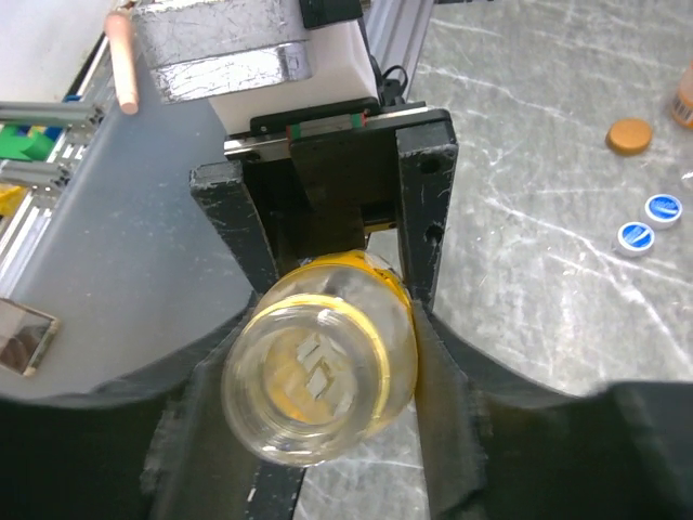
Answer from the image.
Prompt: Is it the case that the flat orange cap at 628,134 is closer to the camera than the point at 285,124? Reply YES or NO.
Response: NO.

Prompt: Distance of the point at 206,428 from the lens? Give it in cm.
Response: 7.3 cm.

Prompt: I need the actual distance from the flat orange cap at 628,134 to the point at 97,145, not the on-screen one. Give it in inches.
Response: 28.9 in.

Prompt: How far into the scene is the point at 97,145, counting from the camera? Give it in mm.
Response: 672 mm.

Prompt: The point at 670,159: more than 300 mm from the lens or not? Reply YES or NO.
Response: YES.

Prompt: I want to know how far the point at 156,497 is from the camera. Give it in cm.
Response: 6.1 cm.

